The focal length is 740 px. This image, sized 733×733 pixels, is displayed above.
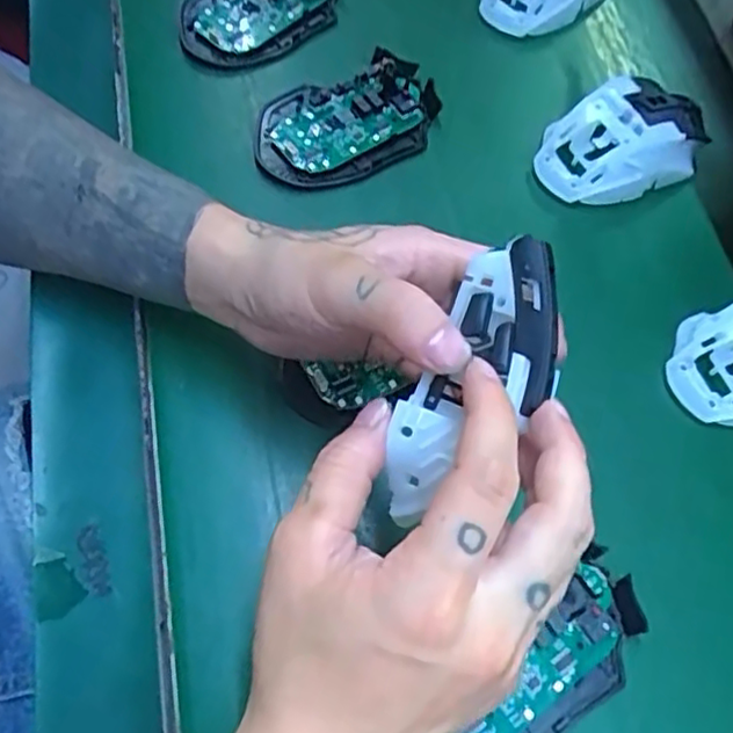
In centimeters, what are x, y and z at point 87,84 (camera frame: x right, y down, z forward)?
(-17.0, -17.2, 45.2)

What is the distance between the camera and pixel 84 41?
1.514 ft

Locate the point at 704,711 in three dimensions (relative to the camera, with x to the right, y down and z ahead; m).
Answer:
(0.147, 0.150, 0.322)

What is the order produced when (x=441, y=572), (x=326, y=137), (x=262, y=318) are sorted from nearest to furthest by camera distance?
(x=441, y=572)
(x=262, y=318)
(x=326, y=137)

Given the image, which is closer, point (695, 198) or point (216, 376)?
point (216, 376)

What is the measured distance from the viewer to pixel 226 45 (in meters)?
0.454

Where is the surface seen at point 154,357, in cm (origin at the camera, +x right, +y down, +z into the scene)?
(-10.6, -0.4, 37.2)

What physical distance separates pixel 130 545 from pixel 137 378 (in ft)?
0.274

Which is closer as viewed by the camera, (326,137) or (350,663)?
(350,663)

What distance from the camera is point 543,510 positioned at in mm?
231

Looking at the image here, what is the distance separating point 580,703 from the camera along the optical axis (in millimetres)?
315

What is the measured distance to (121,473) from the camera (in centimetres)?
34.6

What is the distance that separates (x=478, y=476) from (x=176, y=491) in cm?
17.6

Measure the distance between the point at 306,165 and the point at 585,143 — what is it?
0.164 metres

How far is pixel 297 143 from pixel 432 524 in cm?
28.1

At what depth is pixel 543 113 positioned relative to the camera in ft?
1.696

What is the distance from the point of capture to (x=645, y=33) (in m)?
0.514

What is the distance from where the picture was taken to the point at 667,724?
31.9 centimetres

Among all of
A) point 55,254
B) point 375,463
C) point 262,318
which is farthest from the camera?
point 55,254

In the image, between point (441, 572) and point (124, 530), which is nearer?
point (441, 572)

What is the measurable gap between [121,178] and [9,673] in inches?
11.69

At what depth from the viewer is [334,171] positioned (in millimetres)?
426

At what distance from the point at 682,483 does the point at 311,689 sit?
0.229 meters
